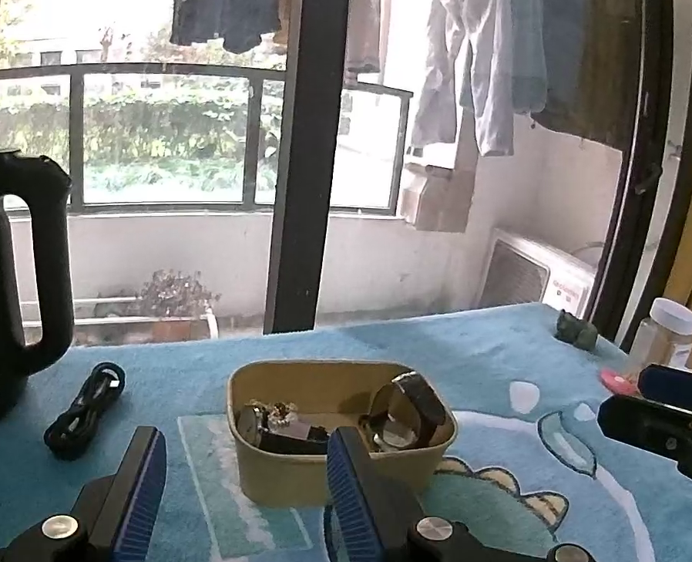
| measured depth of point (355, 504) (m) | 0.09 |
| point (363, 181) / point (190, 156) distance (m) | 0.83 |
| point (363, 181) depth (from camera) (m) | 2.26 |
| closer: point (70, 462) or point (578, 210) | point (70, 462) |
| point (567, 227) depth from viewpoint (m) | 2.33 |
| est. distance point (70, 462) to point (355, 504) (m) | 0.29 |
